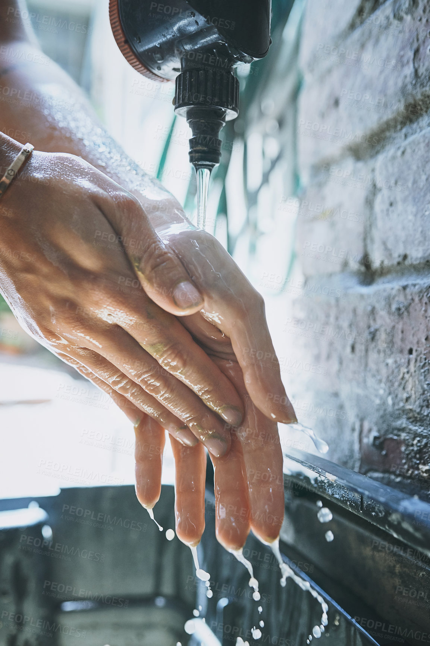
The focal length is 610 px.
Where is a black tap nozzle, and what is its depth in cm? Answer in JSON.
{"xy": [206, 110], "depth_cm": 29.9}
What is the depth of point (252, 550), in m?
0.40
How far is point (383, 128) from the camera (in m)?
0.39
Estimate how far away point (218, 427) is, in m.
0.35
